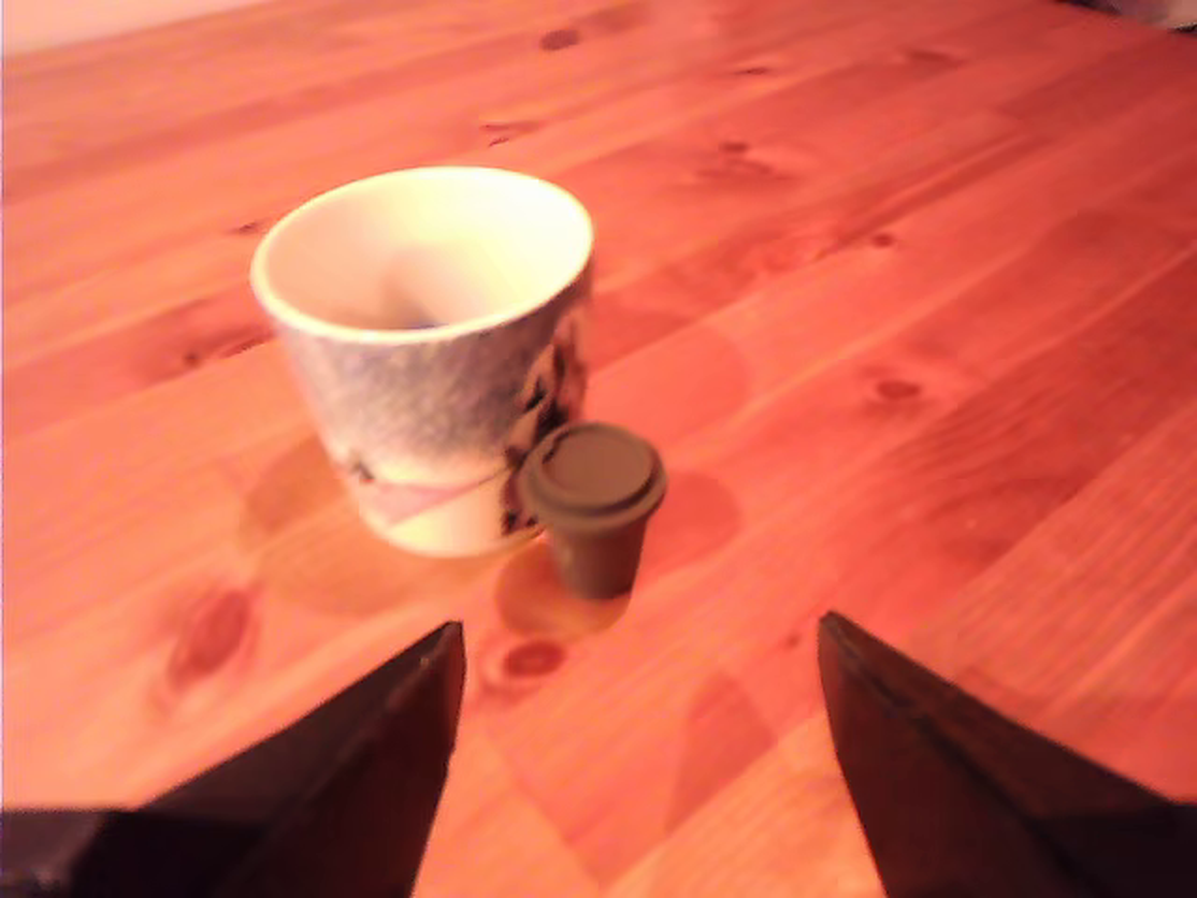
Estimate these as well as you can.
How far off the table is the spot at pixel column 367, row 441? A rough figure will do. Its height is 5 cm.
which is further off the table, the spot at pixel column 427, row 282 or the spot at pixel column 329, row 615 The spot at pixel column 427, row 282 is higher.
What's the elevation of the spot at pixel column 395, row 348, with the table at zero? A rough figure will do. Its height is 8 cm.
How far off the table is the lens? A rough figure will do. The camera is at 19 cm.
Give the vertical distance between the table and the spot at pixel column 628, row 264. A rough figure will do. Its height is 0 cm.
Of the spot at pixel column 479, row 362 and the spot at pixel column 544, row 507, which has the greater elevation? The spot at pixel column 479, row 362 is higher.
